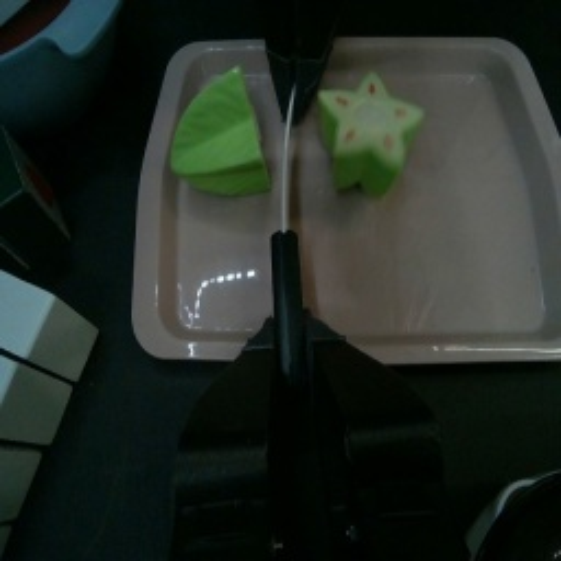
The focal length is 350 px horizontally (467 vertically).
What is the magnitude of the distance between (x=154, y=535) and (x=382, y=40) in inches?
9.58

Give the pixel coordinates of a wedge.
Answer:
[229, 136]

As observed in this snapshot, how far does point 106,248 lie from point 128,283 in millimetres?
22

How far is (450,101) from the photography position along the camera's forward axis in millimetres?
211

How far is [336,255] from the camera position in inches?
7.15

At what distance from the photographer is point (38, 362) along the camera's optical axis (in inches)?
5.51

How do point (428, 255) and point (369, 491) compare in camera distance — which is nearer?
point (369, 491)

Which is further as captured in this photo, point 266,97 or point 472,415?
point 266,97

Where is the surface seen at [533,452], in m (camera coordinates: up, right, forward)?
(-0.056, 0.112, 0.151)

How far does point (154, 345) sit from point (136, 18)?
7.73 inches

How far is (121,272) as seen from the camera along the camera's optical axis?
184mm

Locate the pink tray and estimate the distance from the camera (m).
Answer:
[351, 285], 0.176 m

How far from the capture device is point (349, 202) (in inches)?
7.52

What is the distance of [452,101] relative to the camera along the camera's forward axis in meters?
0.21

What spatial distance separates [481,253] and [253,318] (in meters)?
0.12

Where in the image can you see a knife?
[285, 272]

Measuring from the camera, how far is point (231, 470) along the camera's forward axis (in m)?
0.07

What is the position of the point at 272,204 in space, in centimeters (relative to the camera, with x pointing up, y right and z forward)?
(3.3, -0.5, 19.2)

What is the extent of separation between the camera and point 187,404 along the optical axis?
0.533 ft

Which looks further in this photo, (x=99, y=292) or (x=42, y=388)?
(x=99, y=292)
